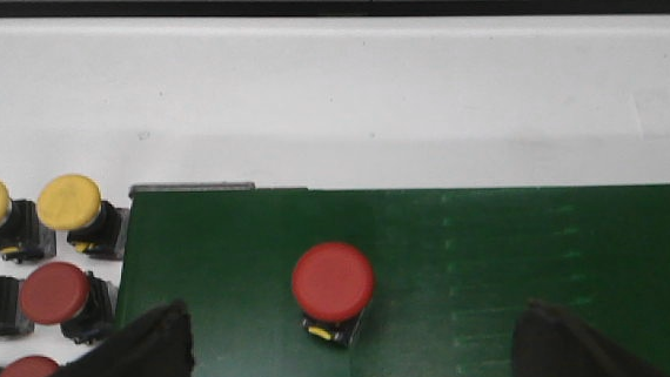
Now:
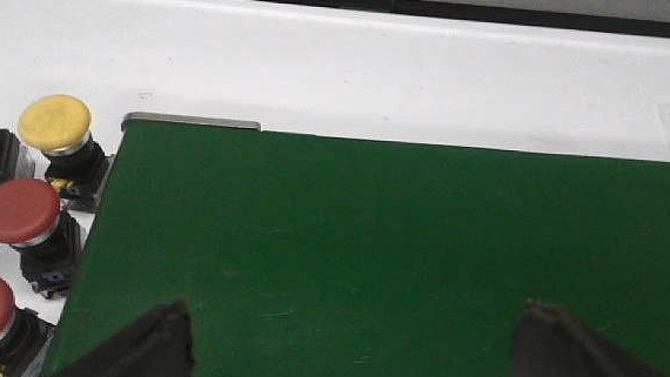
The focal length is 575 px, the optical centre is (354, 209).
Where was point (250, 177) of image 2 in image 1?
[252, 238]
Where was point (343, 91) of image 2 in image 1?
[330, 110]
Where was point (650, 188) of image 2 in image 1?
[615, 211]
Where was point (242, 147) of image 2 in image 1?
[241, 207]
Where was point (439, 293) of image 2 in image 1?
[426, 334]
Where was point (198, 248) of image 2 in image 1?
[213, 312]
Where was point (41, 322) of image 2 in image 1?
hidden
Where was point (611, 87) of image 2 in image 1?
[589, 77]
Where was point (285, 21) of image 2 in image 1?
[266, 38]
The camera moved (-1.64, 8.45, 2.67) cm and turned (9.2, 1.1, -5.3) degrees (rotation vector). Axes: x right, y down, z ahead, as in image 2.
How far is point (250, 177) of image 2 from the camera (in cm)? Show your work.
Same point in image 1: (252, 238)
Lens distortion: small
With the camera's turn undone = (252, 238) rotated by (-9.2, -1.1, 5.3) degrees = (232, 322)
Disparity in y = 322 − 177 = 145 px
Pixels from centre = 322 − 209 = 113 px
Depth = (focal length × move down − pixels from centre × move ahead) / disparity = (575 × 8.45 − 113 × 2.67) / 145 = (4858.75 − 301.71) / 145 = 4557.04 / 145 = 31.4 cm
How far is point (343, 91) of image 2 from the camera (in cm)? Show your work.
Same point in image 1: (330, 110)
Lens distortion: small
With the camera's turn undone = (330, 110) rotated by (-9.2, -1.1, 5.3) degrees = (324, 201)
Disparity in y = 201 − 91 = 110 px
Pixels from centre = 201 − 209 = -8 px
Depth = (focal length × move down − pixels from centre × move ahead) / disparity = (575 × 8.45 − (-8) × 2.67) / 110 = (4858.75 − (-21.36)) / 110 = 4880.11 / 110 = 44.4 cm
